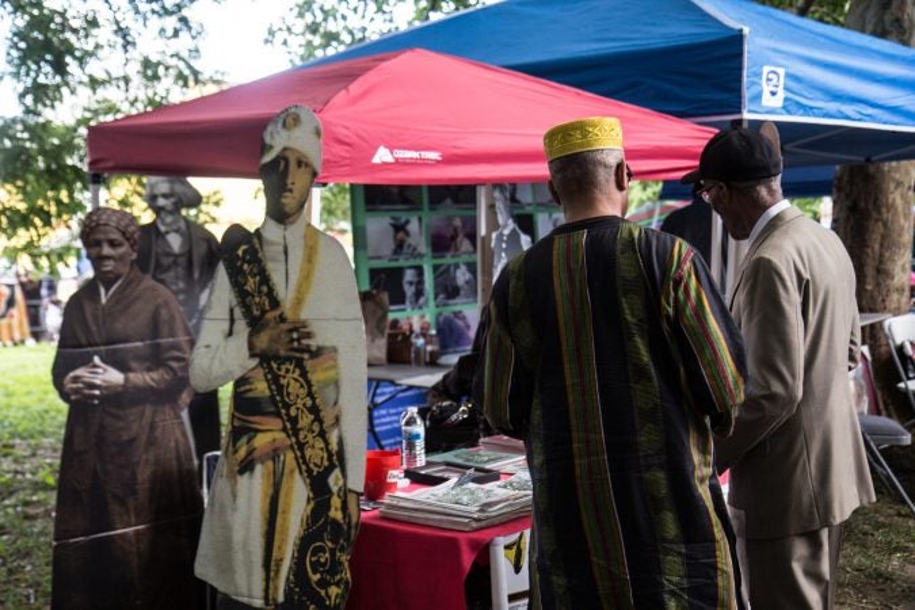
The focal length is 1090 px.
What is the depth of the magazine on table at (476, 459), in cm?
356.2
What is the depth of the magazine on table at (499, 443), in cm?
378.1
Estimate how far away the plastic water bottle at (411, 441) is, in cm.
353.3
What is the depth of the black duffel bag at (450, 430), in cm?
397.5
